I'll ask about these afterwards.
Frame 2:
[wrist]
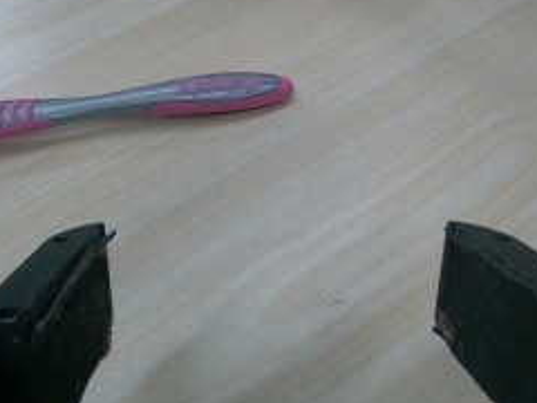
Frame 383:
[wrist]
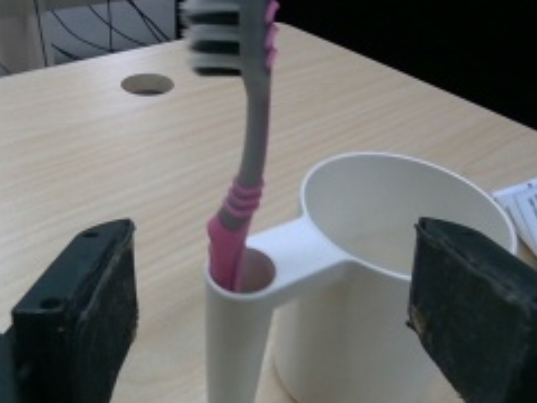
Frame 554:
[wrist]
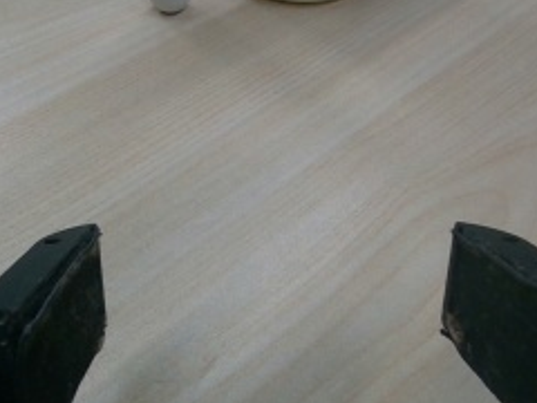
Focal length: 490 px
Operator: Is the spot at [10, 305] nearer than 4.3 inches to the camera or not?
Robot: Yes.
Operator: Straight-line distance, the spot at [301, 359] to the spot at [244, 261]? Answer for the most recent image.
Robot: 1.2 inches.
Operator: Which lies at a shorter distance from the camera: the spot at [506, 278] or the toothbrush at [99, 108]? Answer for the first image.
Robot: The spot at [506, 278].
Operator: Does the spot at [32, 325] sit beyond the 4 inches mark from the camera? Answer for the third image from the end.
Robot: No.
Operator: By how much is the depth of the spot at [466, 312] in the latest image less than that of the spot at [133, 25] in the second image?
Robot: 68.6 inches.
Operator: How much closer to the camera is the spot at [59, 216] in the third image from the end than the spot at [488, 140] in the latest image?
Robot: 1.1 inches.
